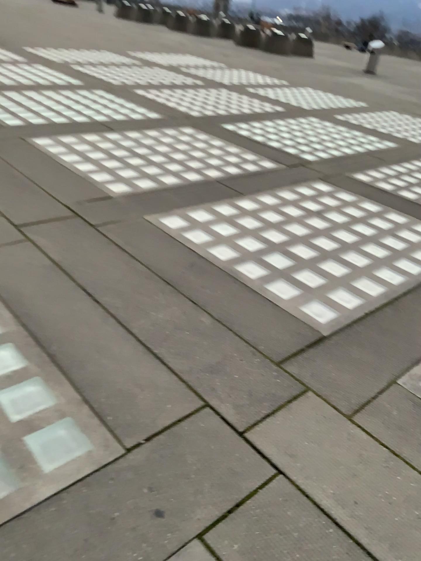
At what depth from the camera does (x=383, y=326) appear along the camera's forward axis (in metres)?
2.64

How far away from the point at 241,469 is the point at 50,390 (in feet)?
2.74

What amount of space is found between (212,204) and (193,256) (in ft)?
3.18

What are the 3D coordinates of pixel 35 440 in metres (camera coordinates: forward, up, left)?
(1.70, -0.60, 0.63)

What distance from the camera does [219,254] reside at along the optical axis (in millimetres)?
3178

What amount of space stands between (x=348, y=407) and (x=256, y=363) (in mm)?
454

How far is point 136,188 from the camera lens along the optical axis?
13.2ft

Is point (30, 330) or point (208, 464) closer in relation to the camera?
point (208, 464)

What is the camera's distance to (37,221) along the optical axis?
3.26 meters

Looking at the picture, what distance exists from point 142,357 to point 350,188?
344 centimetres

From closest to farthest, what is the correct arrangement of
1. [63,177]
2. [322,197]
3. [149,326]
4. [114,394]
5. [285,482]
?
[285,482] → [114,394] → [149,326] → [63,177] → [322,197]

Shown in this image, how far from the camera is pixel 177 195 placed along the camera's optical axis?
400 centimetres

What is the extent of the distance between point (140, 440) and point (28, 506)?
43 centimetres

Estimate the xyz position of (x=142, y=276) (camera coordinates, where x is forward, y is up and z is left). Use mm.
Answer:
(2807, -10, 403)

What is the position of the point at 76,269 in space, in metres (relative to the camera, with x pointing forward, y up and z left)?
(2.77, 0.03, 0.79)

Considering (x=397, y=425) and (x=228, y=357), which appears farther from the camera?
(x=228, y=357)

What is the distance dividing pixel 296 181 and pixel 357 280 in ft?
6.32

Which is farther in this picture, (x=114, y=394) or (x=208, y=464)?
(x=114, y=394)

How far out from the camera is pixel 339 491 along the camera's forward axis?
1676mm

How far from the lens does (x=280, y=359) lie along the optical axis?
2283 millimetres

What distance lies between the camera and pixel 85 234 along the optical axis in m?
3.18

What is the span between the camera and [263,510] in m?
1.57

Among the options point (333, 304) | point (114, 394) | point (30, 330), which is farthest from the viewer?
point (333, 304)
